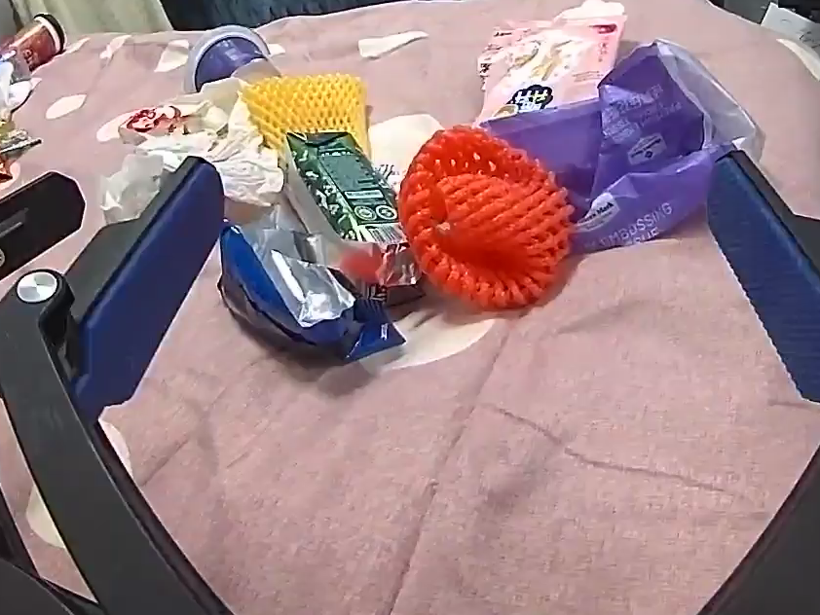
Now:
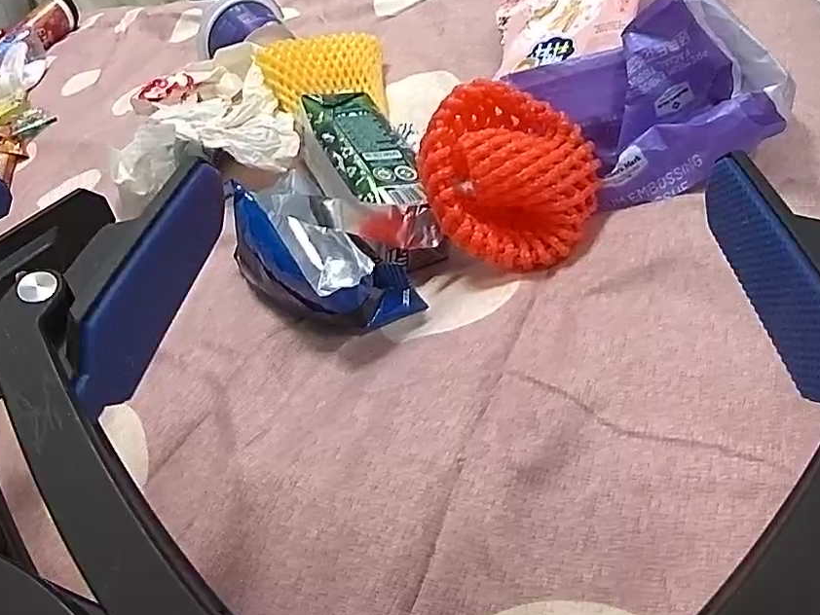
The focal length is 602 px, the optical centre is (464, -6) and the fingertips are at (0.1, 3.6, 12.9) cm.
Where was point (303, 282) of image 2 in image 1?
[286, 313]
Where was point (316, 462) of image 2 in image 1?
[295, 484]
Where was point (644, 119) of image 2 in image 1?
[617, 167]
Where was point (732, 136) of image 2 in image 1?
[702, 185]
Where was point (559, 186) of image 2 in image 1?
[533, 230]
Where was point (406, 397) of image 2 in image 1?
[383, 425]
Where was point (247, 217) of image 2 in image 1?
[233, 249]
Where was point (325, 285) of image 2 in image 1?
[307, 317]
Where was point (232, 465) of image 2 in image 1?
[213, 485]
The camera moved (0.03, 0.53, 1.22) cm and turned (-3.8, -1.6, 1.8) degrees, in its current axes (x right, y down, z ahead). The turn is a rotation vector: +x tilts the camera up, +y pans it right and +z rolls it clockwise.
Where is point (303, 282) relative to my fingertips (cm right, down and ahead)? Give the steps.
Match in image 1: (286, 313)
Lens distortion: too large to triangulate
Estimated depth ~ 20.9 cm
Right of the camera ~ -6.3 cm
Down from the camera ~ 11.2 cm
Offset = (right, down, depth) - fingertips = (-6.3, 11.2, 20.9) - (0.1, 3.6, 12.9) = (-6.4, 7.6, 8.0) cm
Between the fingers? no
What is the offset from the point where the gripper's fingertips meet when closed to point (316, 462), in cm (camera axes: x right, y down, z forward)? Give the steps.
Match in image 1: (295, 484)
Lens distortion: too large to triangulate
Estimated depth ~ 15.0 cm
Right of the camera ~ -4.9 cm
Down from the camera ~ 15.6 cm
Offset = (right, down, depth) - fingertips = (-4.9, 15.6, 15.0) - (0.1, 3.6, 12.9) = (-5.0, 12.0, 2.1) cm
Between the fingers? no
